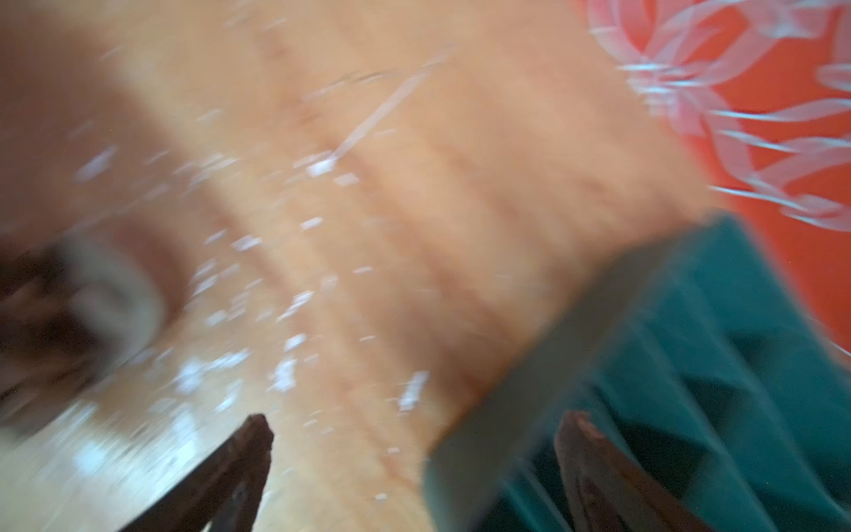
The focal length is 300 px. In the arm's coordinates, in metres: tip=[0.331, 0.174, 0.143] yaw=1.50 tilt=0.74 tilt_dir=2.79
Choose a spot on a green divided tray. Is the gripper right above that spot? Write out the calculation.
Green divided tray: at (690, 368)
Going straight down, the gripper lands at: (367, 375)
Error right in the image ≈ 0.260 m
Error up in the image ≈ 0.001 m
Image right, in the arm's axes = (cos(yaw), sin(yaw)) = (cos(1.50), sin(1.50)) = (0.071, 0.997)
Image up, in the arm's axes = (-sin(yaw), cos(yaw)) = (-0.997, 0.071)
Move = error right × image right + error up × image up = 0.260 × (0.071, 0.997) + 0.001 × (-0.997, 0.071) = (0.017, 0.259) m
Goal = tip + move = (0.331, 0.174) + (0.017, 0.259) = (0.348, 0.433) m
Length of the move = √(0.017² + 0.259²) = 0.260 m
Lined up (within 0.02 m)? 0.260 ≥ 0.02, so no
